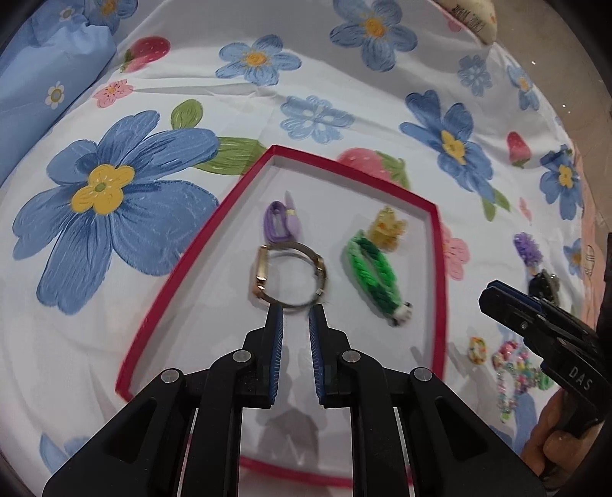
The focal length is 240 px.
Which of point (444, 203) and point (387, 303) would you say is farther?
point (444, 203)

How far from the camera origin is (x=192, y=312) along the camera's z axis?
6.28 inches

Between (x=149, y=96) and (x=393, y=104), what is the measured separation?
43.8cm

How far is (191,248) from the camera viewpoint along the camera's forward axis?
167mm

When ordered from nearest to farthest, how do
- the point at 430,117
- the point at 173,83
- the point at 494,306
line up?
the point at 494,306 < the point at 173,83 < the point at 430,117

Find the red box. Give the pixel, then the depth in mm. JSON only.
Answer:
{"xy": [165, 302], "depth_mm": 146}

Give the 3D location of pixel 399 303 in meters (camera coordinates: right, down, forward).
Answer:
(0.087, 0.043, 0.181)

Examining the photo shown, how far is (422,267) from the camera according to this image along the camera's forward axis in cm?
22.3

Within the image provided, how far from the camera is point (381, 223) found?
0.704 feet

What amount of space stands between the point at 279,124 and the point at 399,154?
0.597ft

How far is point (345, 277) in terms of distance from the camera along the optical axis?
203 millimetres

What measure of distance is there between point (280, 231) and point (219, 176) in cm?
9.3

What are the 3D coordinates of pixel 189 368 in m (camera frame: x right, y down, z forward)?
(-0.073, 0.080, 0.137)

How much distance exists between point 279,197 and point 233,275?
0.100 m

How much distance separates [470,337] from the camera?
18.5 centimetres

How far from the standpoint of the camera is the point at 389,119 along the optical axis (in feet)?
1.155

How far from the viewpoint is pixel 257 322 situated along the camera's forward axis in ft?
0.549

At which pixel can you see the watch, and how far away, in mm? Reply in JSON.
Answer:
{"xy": [289, 273], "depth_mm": 196}

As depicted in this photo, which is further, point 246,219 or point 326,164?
point 326,164
